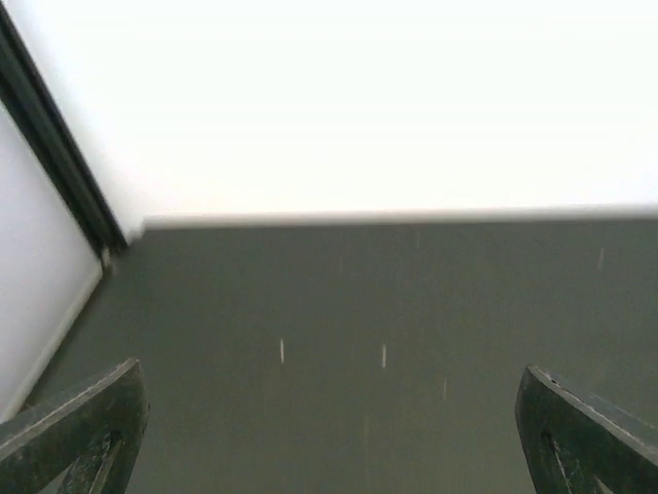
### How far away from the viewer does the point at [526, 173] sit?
0.44 m

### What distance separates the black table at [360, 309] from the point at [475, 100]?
0.23 m

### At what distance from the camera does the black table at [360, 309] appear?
0.35 m

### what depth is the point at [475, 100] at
0.39 m

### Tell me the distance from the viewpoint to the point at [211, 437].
0.28 m

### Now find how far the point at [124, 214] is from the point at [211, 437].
0.31 m

